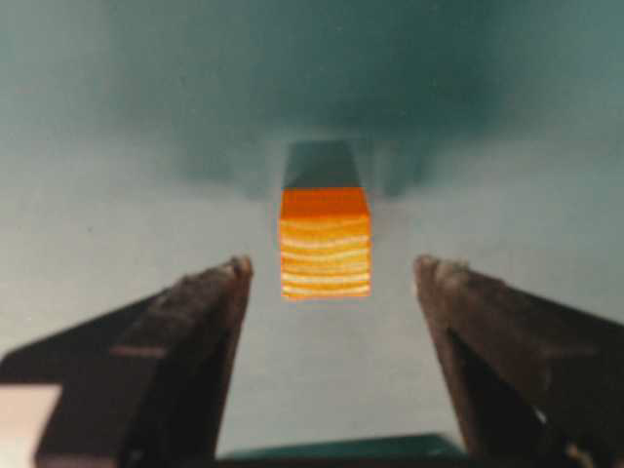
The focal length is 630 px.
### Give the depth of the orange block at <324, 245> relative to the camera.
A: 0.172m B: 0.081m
A

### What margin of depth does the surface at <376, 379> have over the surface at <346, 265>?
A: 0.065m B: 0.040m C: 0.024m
A

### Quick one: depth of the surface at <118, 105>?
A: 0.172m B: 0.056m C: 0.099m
A

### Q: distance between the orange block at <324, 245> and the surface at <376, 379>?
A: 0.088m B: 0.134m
A

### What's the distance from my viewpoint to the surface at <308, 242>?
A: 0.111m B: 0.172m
B

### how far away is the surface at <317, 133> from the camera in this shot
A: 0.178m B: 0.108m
A

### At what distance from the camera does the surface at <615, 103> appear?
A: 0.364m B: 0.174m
B

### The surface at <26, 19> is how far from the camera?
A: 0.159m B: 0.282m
A

